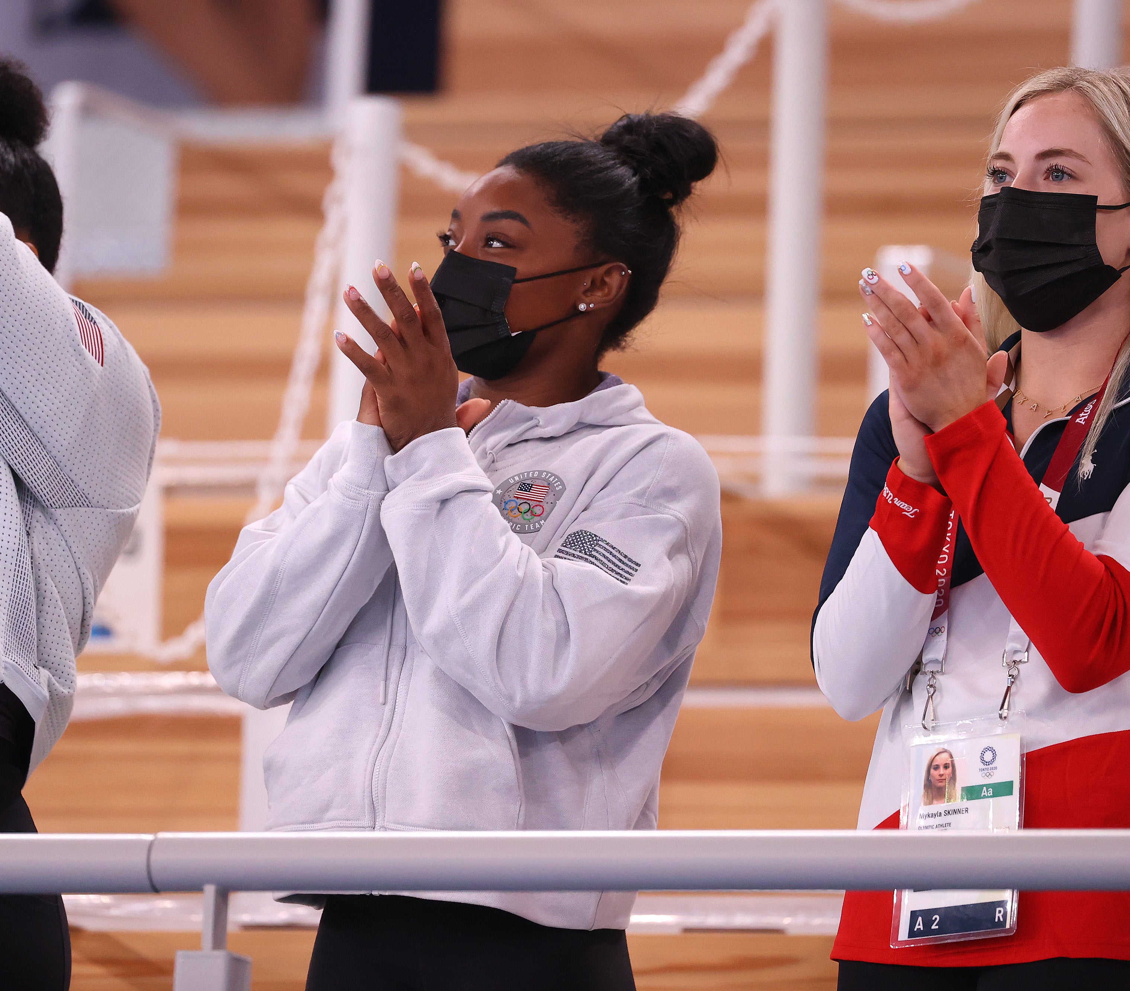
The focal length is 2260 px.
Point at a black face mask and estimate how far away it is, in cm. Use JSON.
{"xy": [484, 312], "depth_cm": 184.6}
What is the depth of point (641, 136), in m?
1.97
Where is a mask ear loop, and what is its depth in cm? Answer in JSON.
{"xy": [551, 276], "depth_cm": 187.8}
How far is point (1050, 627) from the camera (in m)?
1.57
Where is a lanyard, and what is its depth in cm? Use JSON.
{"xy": [947, 573], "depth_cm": 165.5}
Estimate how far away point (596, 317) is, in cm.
191.1
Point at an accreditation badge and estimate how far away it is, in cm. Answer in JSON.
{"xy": [956, 804], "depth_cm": 158.6}
